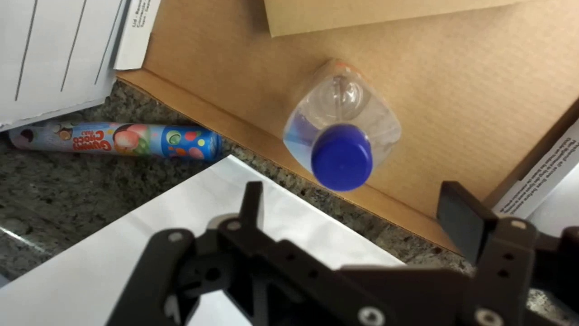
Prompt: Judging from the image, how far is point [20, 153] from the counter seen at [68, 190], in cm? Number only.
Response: 6.7

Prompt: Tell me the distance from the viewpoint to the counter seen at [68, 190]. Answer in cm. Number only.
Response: 37.7

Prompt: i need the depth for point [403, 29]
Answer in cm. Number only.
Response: 29.9

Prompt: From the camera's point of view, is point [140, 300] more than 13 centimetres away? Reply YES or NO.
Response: NO

